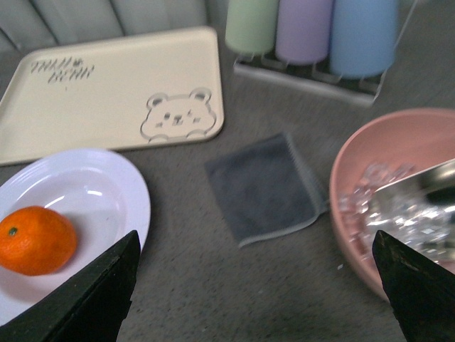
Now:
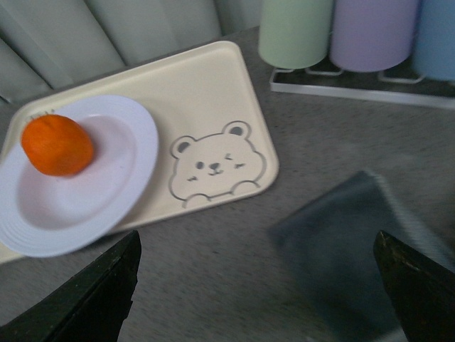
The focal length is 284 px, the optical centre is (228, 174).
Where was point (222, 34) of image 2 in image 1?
[208, 20]
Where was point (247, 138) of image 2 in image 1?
[207, 101]
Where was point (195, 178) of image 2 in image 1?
[161, 124]
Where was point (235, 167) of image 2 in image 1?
[193, 120]
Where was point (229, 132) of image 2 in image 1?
[195, 95]
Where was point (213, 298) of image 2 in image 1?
[157, 204]
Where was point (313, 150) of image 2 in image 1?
[253, 117]
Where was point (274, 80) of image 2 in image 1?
[237, 63]
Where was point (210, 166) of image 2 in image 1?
[175, 117]
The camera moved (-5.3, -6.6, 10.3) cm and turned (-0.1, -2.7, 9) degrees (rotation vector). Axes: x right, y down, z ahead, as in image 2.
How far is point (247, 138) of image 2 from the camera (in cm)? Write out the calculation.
Same point in image 1: (207, 101)
Lens distortion: small
With the camera's turn undone = (207, 101) rotated by (0.1, 2.7, -9) degrees = (209, 104)
Shift in x = 209 - 247 = -38 px
Pixels from centre = 209 - 228 = -19 px
Depth = (focal length · move right - pixels from centre · move ahead) / shift = (284 · (-5.3) - (-19) · 10.3) / (-38) = (-1505.2 - (-195.7)) / (-38) = -1309.5 / (-38) = 34.5 cm
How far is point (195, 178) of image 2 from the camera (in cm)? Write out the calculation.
Same point in image 1: (161, 124)
Lens distortion: small
With the camera's turn undone = (161, 124) rotated by (0.1, 2.7, -9) degrees = (168, 134)
Shift in y = 134 - 178 = -44 px
Pixels from centre = 134 - 174 = -40 px
Depth = (focal length · move down - pixels from centre · move ahead) / shift = (284 · (-6.6) - (-40) · 10.3) / (-44) = (-1874.4 - (-412)) / (-44) = -1462.4 / (-44) = 33.2 cm
